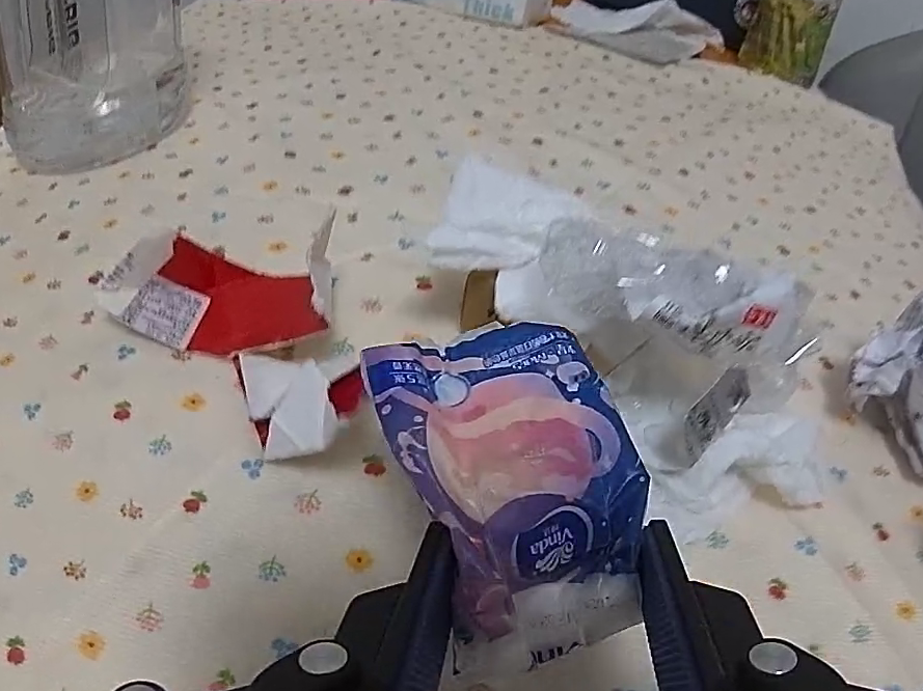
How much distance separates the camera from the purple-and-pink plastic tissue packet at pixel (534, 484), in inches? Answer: Around 4.8 inches
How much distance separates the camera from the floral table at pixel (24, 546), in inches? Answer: Around 5.4 inches
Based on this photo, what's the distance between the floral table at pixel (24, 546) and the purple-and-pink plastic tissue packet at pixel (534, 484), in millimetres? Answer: Around 155 millimetres
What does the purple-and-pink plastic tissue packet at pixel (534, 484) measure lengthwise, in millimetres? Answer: Around 71 millimetres
